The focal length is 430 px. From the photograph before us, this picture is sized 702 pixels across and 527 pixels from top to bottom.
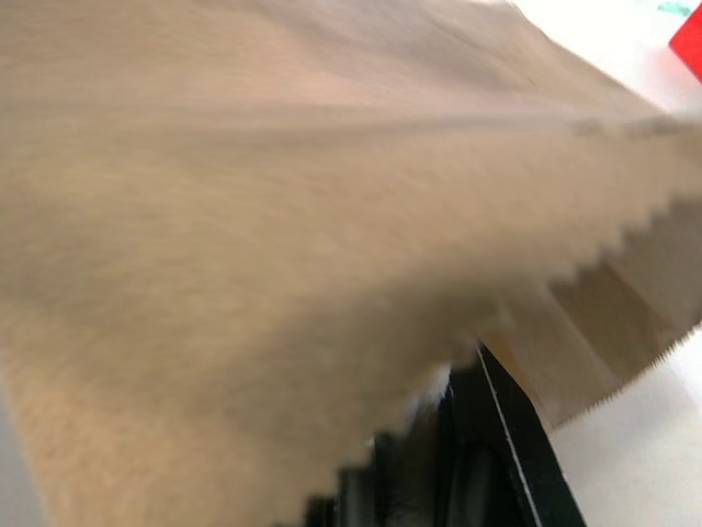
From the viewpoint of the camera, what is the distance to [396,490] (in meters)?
0.064

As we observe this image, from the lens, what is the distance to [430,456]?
0.223ft

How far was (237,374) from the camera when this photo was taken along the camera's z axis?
74mm

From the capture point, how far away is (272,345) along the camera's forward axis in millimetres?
75

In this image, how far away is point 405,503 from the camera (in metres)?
0.064
